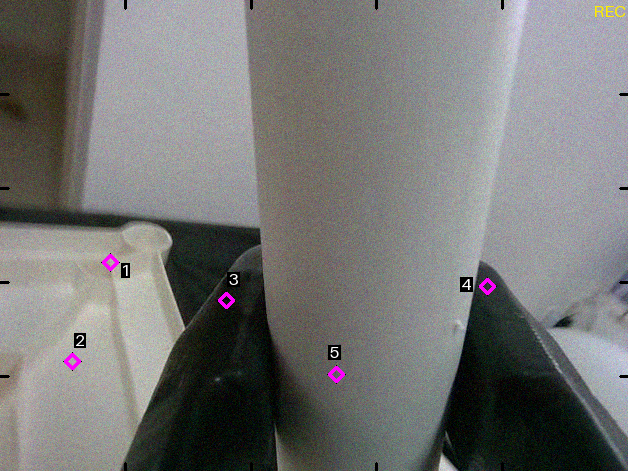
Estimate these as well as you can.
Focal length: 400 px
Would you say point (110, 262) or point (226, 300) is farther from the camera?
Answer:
point (110, 262)
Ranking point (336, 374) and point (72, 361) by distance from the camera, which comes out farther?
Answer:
point (72, 361)
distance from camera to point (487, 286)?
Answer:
6.6 cm
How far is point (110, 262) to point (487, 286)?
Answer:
48.1 cm
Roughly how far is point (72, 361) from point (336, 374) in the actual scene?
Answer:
35.6 cm
